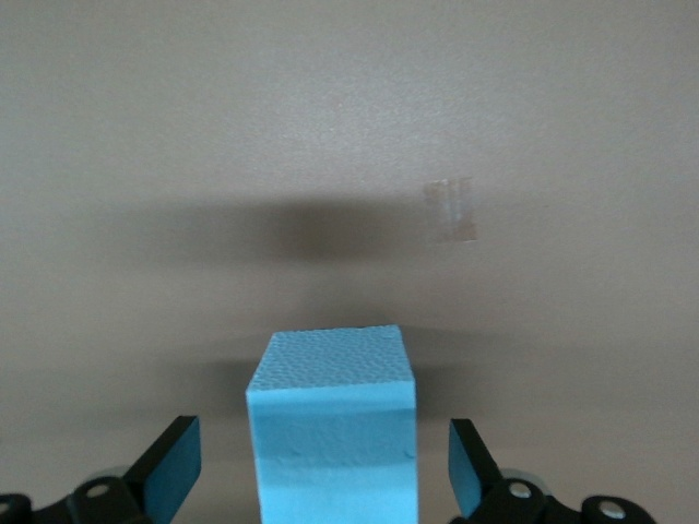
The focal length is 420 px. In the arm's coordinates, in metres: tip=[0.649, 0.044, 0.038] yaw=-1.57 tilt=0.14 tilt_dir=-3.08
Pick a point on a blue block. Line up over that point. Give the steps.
Blue block: pixel (333, 431)
Spot straight below the gripper: (326, 426)
Gap right in the image ≈ 0.004 m
Gap up in the image ≈ 0.009 m
Image right, in the arm's axes = (cos(yaw), sin(yaw)) = (cos(-1.57), sin(-1.57)) = (0.001, -1.000)
Image up, in the arm's axes = (-sin(yaw), cos(yaw)) = (1.000, 0.001)
Move = gap right × image right + gap up × image up = 0.004 × (0.001, -1.000) + 0.009 × (1.000, 0.001) = (0.009, -0.004) m
Target = tip + move = (0.649, 0.044) + (0.009, -0.004) = (0.658, 0.040) m
Distance to move = √(0.009² + (-0.004)²) = 0.010 m
Lined up already (within 0.02 m)? 0.010 < 0.02, so yes
